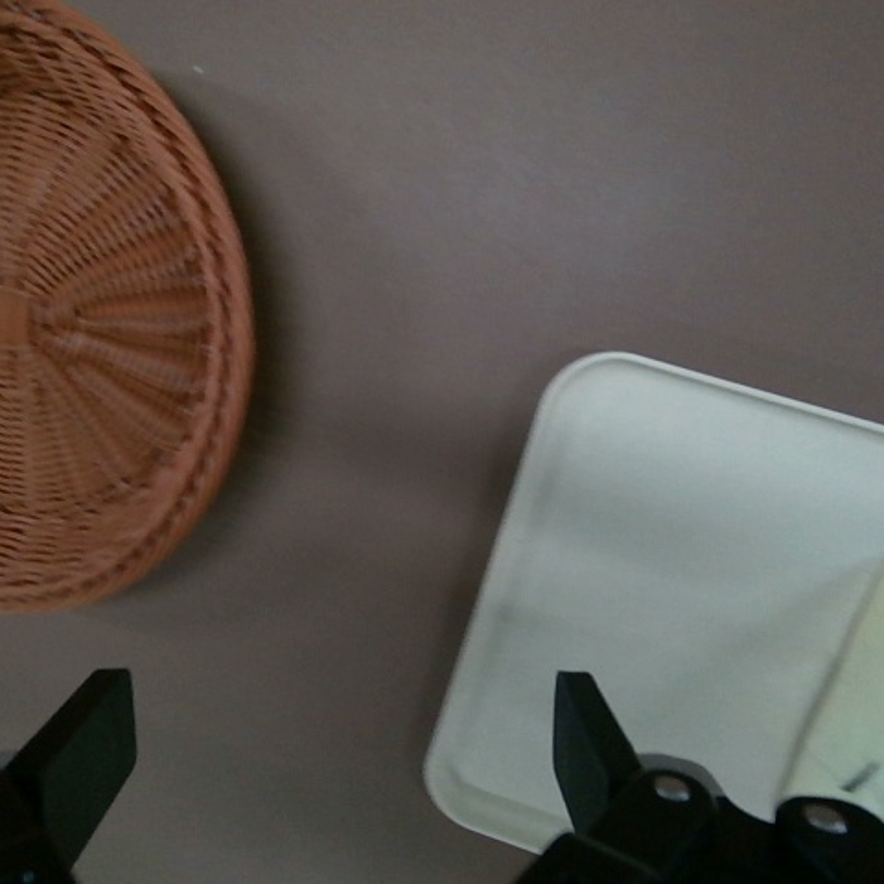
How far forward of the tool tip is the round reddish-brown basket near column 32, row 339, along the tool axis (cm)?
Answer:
23.0
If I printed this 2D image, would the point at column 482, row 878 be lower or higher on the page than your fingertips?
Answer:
lower
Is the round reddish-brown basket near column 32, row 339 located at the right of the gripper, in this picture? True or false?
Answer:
false
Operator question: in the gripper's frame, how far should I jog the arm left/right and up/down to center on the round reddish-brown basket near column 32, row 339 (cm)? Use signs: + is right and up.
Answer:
(-18.3, 7.5)
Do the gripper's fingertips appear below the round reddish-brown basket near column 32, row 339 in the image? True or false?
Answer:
true
